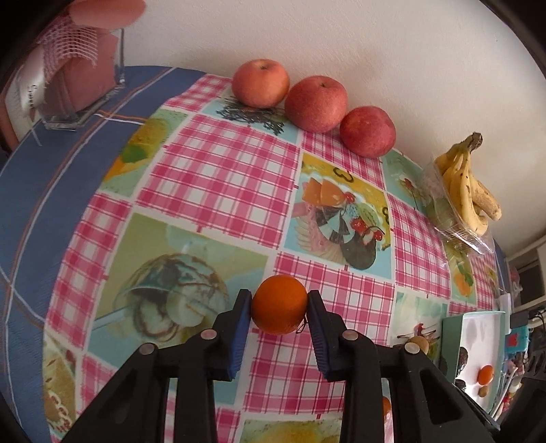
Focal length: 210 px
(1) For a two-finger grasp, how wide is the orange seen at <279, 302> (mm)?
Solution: 30 mm
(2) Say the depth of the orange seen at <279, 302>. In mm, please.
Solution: 108 mm
